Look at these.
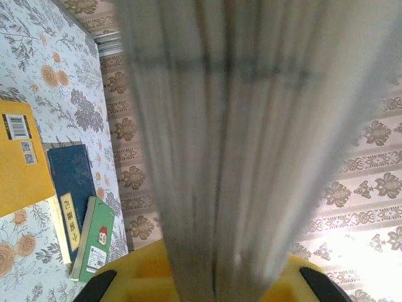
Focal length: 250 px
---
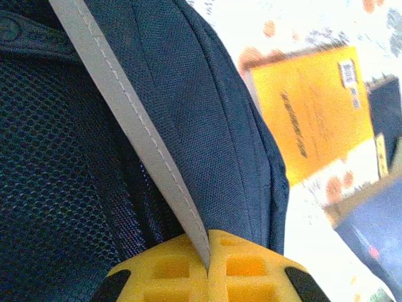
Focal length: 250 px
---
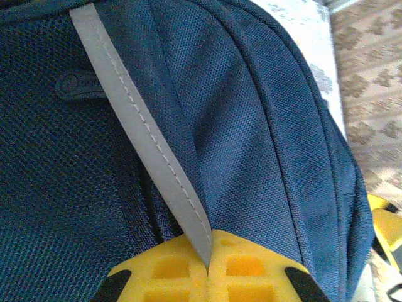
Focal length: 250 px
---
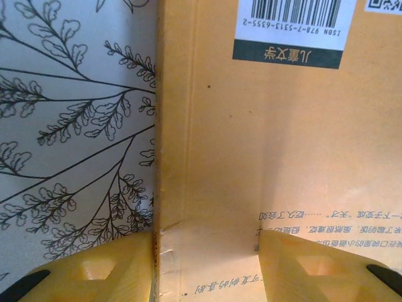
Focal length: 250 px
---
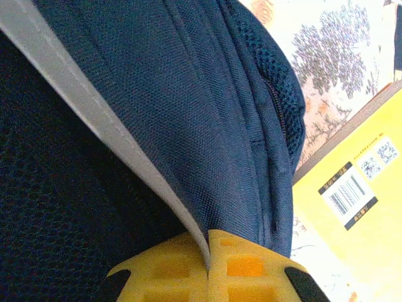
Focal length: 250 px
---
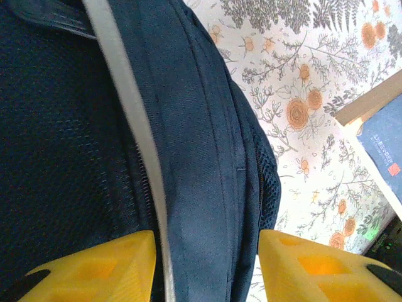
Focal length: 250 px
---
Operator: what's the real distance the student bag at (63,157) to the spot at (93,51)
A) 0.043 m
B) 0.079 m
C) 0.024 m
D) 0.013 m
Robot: A)
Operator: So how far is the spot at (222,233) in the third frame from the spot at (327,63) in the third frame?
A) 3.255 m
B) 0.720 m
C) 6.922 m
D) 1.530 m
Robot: B)
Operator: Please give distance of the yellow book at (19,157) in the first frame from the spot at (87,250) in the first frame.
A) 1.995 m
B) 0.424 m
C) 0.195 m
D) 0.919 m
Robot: C)
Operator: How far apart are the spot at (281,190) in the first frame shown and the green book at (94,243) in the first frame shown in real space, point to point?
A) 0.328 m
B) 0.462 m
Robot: B)
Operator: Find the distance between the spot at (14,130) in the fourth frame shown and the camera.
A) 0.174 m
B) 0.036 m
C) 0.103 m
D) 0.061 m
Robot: D)
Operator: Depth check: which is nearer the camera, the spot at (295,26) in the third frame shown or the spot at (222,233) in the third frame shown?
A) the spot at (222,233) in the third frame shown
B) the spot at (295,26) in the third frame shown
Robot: A)
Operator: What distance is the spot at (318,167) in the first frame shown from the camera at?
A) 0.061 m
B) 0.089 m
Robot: A)
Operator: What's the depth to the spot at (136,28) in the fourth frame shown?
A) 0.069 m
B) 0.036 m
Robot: A)
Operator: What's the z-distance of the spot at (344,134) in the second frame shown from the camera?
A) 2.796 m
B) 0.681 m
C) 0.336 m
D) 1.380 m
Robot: C)
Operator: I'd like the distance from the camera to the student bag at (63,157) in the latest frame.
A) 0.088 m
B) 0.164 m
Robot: A)
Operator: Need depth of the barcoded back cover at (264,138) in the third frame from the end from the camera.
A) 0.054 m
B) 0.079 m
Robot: B)
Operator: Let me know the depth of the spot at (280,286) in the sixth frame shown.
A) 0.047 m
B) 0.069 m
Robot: B)
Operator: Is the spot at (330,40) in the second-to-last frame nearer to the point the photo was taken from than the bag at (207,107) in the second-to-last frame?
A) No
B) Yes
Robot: A)
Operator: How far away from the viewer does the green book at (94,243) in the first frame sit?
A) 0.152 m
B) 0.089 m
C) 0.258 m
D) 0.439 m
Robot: D)
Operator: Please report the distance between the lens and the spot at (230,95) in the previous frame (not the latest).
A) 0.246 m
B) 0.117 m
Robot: B)
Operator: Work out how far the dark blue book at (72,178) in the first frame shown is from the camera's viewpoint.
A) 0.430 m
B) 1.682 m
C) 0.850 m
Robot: A)
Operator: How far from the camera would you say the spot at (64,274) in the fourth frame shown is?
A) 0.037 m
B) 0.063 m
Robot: B)
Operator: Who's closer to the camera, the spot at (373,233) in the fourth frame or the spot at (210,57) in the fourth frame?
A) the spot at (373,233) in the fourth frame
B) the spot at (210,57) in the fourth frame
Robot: B)
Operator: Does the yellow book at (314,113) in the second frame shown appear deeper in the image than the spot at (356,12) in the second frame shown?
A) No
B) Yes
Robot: A)
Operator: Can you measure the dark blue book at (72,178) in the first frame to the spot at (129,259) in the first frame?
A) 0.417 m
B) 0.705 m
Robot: A)
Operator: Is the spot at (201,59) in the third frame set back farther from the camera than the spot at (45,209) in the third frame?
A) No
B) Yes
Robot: B)
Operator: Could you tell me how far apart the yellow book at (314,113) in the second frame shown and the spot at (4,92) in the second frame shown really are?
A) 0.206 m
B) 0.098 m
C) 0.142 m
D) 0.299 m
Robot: D)
